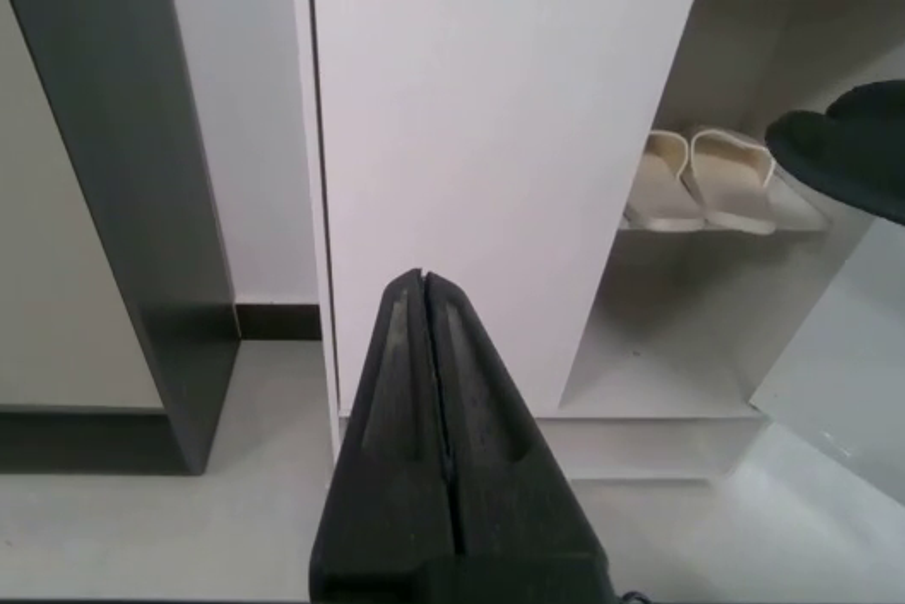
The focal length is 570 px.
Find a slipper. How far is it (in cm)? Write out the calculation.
Location: (727, 173)
Opposite edges: (685, 180), (768, 180)
Apparent size = 768 - 685 = 83 px
Physical size ~ 8.4 cm
Distance = focal length * physical size / apparent size = 570 * 8.4 / 83 = 57.7 cm
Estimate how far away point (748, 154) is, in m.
0.575
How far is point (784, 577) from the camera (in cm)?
63.8
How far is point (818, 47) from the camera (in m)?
0.548
